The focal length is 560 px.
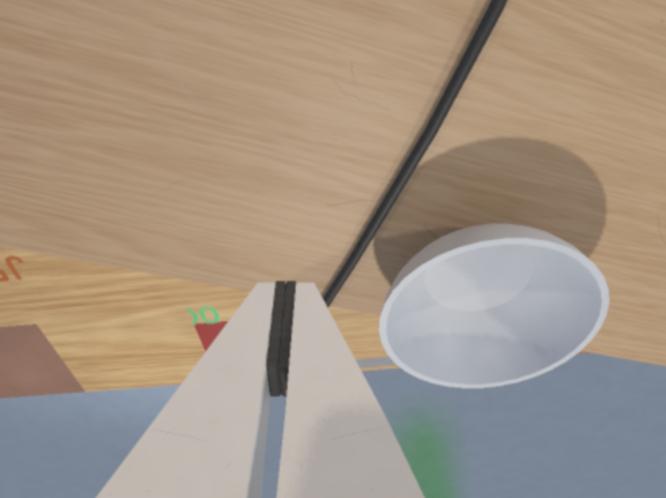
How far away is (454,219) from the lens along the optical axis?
246 millimetres

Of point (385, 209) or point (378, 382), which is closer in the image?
point (385, 209)

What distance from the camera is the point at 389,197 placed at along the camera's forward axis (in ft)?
0.761

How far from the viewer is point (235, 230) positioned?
25.0 cm

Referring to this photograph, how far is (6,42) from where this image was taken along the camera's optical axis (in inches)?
7.59

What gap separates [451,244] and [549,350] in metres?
0.091

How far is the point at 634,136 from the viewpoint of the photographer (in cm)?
21.7

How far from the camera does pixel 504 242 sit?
8.27 inches

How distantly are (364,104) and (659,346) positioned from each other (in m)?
0.226

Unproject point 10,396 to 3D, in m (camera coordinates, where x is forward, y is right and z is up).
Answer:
(0.338, -0.191, -0.087)

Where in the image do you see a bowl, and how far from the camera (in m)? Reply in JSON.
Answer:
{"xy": [492, 307], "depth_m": 0.279}

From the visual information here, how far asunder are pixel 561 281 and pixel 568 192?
44 mm

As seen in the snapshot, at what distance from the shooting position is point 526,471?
2313 millimetres

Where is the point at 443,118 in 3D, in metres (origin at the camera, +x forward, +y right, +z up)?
(0.207, 0.042, 0.049)

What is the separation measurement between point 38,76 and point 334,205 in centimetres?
12.1

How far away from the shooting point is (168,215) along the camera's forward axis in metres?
0.244
